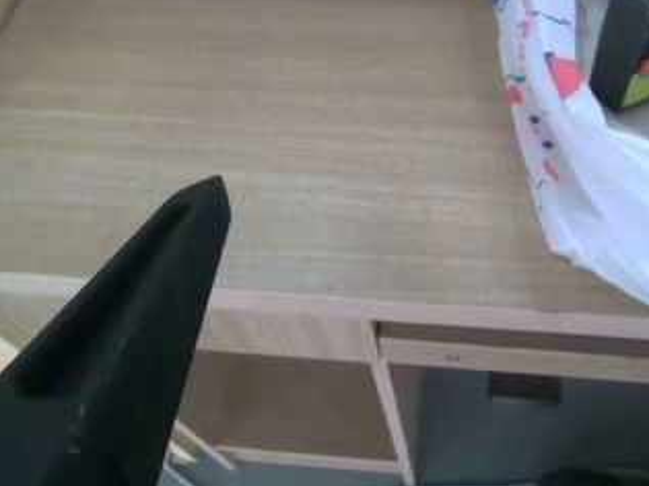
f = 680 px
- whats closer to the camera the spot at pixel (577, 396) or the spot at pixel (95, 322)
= spot at pixel (95, 322)
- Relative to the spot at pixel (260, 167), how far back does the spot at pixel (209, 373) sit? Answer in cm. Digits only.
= 42.8
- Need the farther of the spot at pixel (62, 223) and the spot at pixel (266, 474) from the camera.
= spot at pixel (266, 474)
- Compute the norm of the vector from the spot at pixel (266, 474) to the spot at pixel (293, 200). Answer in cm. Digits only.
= 65.5
